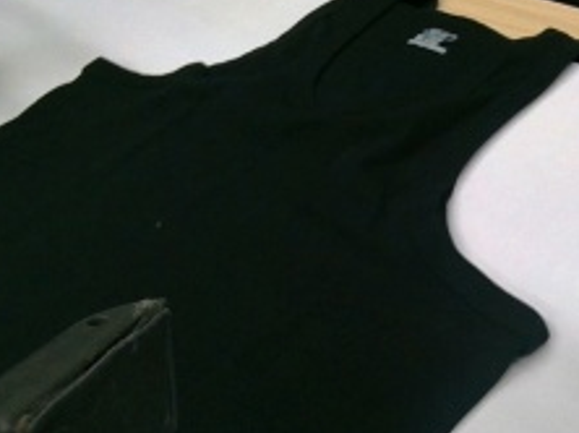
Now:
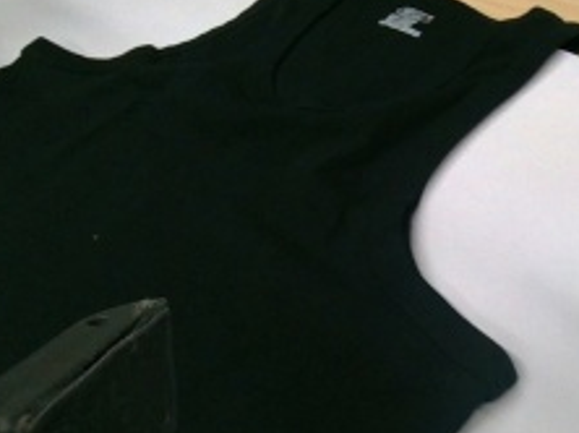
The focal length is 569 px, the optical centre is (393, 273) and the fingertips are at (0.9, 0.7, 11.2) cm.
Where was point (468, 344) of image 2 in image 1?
[503, 307]
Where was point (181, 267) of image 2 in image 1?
[238, 248]
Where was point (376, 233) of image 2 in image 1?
[416, 217]
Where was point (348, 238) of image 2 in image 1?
[390, 221]
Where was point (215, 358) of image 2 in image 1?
[273, 324]
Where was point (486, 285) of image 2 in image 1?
[517, 259]
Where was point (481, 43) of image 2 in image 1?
[501, 57]
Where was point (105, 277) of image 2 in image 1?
[170, 258]
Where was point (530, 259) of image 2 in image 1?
[556, 237]
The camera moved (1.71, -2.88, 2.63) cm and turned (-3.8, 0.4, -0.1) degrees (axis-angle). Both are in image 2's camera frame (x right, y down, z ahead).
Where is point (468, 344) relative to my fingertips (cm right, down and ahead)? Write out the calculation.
In image 1: (503, 307)
Lens distortion: small
Without the rotation = (503, 307) rotated by (3.8, -0.4, 0.1) degrees = (499, 269)
Disparity in y = 269 − 344 = -75 px
Pixels from centre = 269 − 273 = -4 px
Depth = (focal length × move down − pixels from centre × move ahead) ÷ disparity = (569 × (-2.88) − (-4) × 2.63) ÷ (-75) = (-1638.72 − (-10.52)) ÷ (-75) = -1628.2 ÷ (-75) = 21.7 cm
Right of the camera = (x − centre x) × depth ÷ focal length = (468 − 393) × 21.7 ÷ 569 = 2.9 cm
Down from the camera = (y − centre y) × depth ÷ focal length = (344 − 273) × 21.7 ÷ 569 = 2.7 cm
From the fingertips = (right, down, depth) − fingertips = (2.9, 2.7, 21.7) − (0.9, 0.7, 11.2) = (2.0, 2.0, 10.5) cm
Would closing now pinch that exact spot? no
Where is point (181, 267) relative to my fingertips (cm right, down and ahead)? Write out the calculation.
In image 1: (238, 248)
Lens distortion: small
Without the rotation = (238, 248) rotated by (3.8, -0.4, 0.1) degrees = (233, 210)
Disparity in y = 210 − 267 = -57 px
Pixels from centre = 210 − 273 = -63 px
Depth = (focal length × move down − pixels from centre × move ahead) ÷ disparity = (569 × (-2.88) − (-63) × 2.63) ÷ (-57) = (-1638.72 − (-165.69)) ÷ (-57) = -1473.03 ÷ (-57) = 25.8 cm
Right of the camera = (x − centre x) × depth ÷ focal length = (181 − 393) × 25.8 ÷ 569 = -9.6 cm
Down from the camera = (y − centre y) × depth ÷ focal length = (267 − 273) × 25.8 ÷ 569 = -0.3 cm
From the fingertips = (right, down, depth) − fingertips = (-9.6, -0.3, 25.8) − (0.9, 0.7, 11.2) = (-10.5, -1.0, 14.6) cm
Would closing now pinch that exact spot? no
